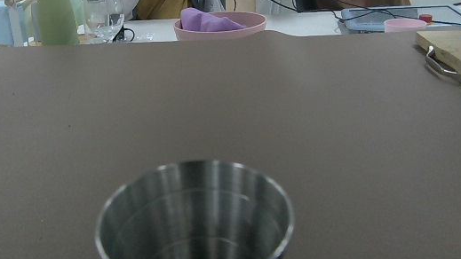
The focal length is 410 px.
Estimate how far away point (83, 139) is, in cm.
39.0
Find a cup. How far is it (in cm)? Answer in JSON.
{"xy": [208, 219], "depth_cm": 12.2}
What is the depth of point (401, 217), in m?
0.26
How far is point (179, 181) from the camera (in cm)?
12.1
